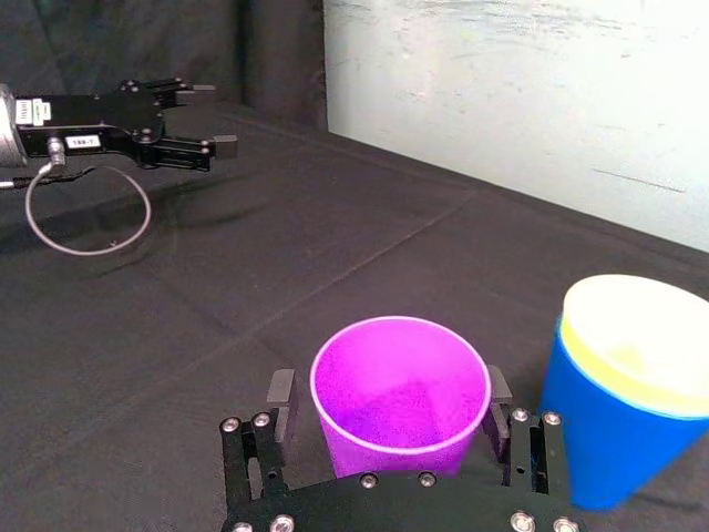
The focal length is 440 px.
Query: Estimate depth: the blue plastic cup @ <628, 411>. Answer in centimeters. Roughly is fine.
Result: Approximately 15 centimeters
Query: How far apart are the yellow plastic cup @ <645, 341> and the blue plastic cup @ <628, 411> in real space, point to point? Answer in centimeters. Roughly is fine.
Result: Approximately 3 centimeters
